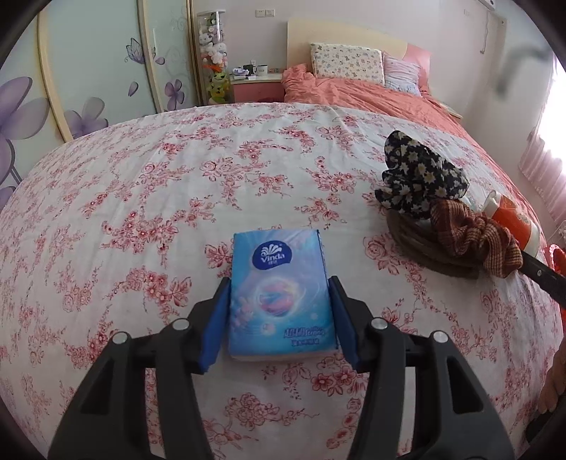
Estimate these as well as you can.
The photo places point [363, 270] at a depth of 13.4 centimeters.
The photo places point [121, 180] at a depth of 19.4 centimeters.
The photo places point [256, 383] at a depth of 9.1 centimeters.
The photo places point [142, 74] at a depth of 86.5 centimeters.
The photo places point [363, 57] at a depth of 134.3 centimeters.
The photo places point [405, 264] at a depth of 13.6 centimeters.
